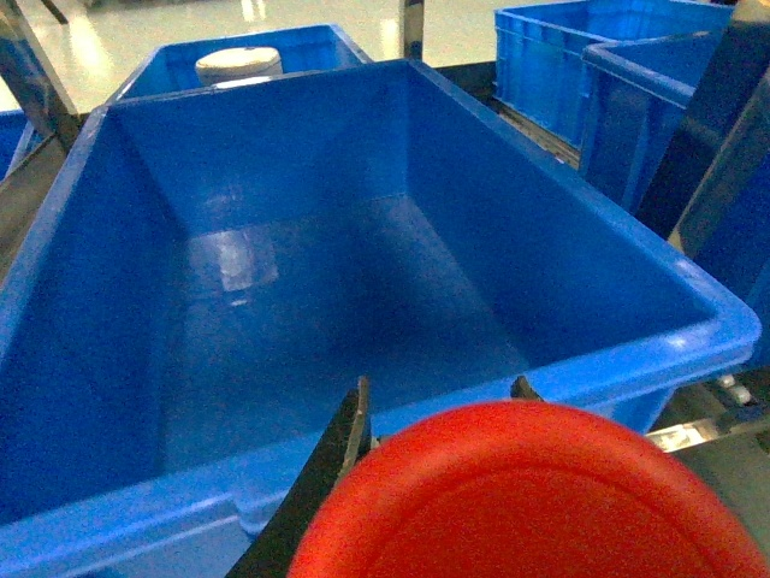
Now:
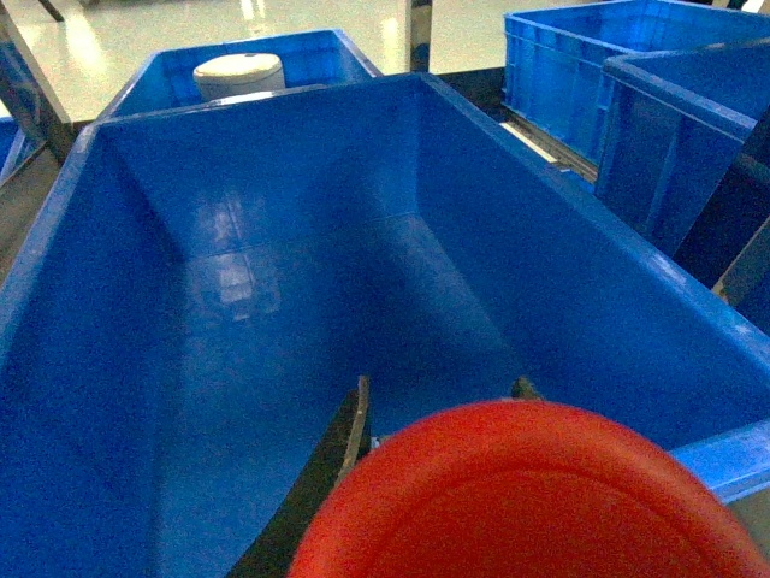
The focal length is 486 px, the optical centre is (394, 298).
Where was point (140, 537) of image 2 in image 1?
[147, 471]
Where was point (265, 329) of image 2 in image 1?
[263, 297]
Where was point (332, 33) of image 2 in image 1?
[328, 27]
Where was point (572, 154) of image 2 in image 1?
[558, 143]
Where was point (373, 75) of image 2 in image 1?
[364, 62]
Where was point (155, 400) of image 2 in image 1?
[160, 358]
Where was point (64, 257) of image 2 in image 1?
[79, 216]
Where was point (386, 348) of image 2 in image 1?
[376, 313]
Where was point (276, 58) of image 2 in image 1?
[274, 51]
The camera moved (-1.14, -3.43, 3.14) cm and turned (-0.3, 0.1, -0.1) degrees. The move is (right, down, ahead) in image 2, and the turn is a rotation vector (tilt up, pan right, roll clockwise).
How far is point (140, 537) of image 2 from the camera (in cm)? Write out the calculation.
In image 1: (147, 471)
Lens distortion: small
Corrected for the turn = (147, 471) rotated by (0.3, -0.1, 0.1) degrees = (146, 468)
Disparity in y = 468 - 537 = -69 px
Pixels from centre = 468 - 298 = 170 px
Depth = (focal length · move down - pixels from centre · move ahead) / disparity = (486 · (-3.43) - 170 · 3.14) / (-69) = (-1666.98 - 533.8) / (-69) = -2200.78 / (-69) = 31.9 cm
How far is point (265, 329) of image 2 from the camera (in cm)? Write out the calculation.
In image 1: (263, 297)
Lens distortion: small
Corrected for the turn = (263, 297) rotated by (0.3, -0.1, 0.1) degrees = (262, 294)
Disparity in y = 294 - 329 = -35 px
Pixels from centre = 294 - 298 = -4 px
Depth = (focal length · move down - pixels from centre · move ahead) / disparity = (486 · (-3.43) - (-4) · 3.14) / (-35) = (-1666.98 - (-12.56)) / (-35) = -1654.42 / (-35) = 47.3 cm
